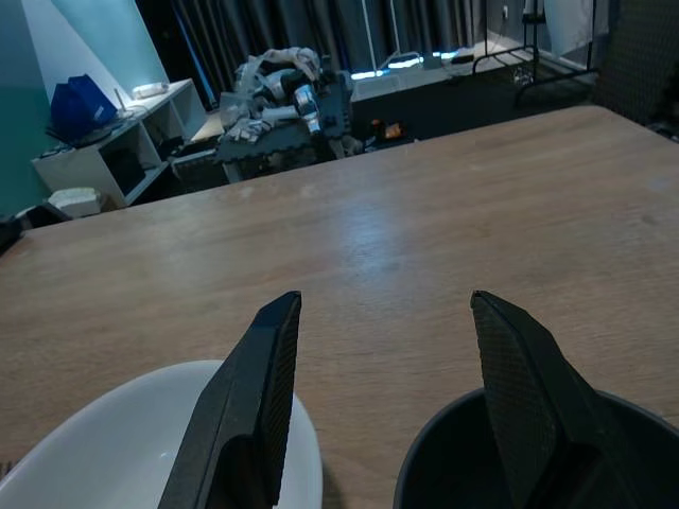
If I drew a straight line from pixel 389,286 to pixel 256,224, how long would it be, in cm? 19.7 cm
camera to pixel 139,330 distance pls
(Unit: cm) 33.9 cm
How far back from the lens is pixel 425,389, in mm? 231 mm
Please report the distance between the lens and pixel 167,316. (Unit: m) 0.347 m
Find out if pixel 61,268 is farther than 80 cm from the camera Nope
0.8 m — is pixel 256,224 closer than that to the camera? Yep
